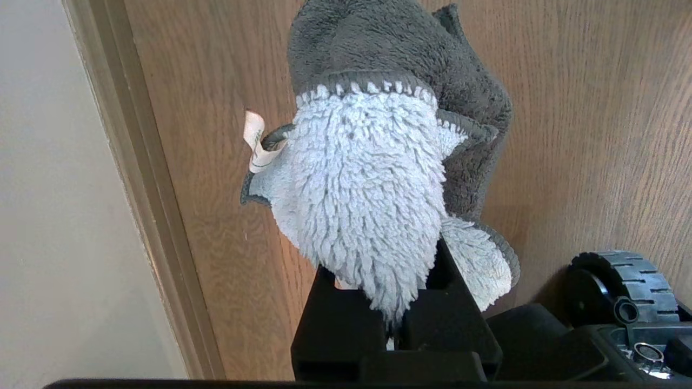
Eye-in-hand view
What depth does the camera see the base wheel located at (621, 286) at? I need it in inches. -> Looks like 16.4 in.
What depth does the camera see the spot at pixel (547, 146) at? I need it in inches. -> Looks like 18.0 in.
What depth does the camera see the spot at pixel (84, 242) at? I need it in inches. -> Looks like 13.8 in.
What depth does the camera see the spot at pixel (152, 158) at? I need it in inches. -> Looks like 17.3 in.
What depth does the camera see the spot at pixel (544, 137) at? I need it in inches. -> Looks like 17.8 in.
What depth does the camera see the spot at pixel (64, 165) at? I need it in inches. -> Looks like 12.8 in.
